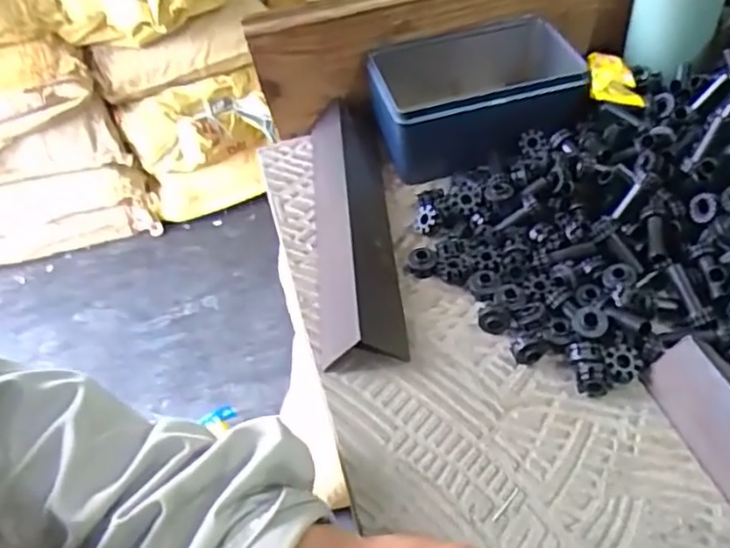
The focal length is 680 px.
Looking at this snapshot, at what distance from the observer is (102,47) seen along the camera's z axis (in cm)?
163.7

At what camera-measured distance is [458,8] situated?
20.03 inches

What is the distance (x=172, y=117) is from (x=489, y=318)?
1.46 metres

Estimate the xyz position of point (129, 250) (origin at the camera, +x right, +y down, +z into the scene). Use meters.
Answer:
(-0.613, -0.062, 1.828)

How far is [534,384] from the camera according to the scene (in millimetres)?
363

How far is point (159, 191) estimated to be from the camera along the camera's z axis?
181.2 centimetres

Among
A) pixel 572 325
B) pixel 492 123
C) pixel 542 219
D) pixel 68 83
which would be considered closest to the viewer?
pixel 572 325

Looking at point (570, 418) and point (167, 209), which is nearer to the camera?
point (570, 418)

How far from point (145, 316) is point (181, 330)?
144 millimetres

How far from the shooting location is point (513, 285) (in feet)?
1.32

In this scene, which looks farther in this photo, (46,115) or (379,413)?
(46,115)

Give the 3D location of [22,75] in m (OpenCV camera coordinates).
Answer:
(-0.749, -0.436, 1.552)

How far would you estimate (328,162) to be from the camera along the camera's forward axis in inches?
20.21

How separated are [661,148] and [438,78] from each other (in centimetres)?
20.1

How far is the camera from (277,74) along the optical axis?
51.8 centimetres

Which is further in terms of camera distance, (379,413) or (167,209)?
(167,209)

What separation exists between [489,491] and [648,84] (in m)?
0.31

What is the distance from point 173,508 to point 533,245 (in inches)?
9.97

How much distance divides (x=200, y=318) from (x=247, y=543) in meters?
1.35

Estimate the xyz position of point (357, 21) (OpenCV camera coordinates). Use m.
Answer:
(-0.005, -0.187, 0.501)

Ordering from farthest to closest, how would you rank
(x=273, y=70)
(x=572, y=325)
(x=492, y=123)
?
(x=273, y=70) → (x=492, y=123) → (x=572, y=325)

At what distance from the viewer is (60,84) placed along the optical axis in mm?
1534

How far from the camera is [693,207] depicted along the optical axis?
1.310 ft
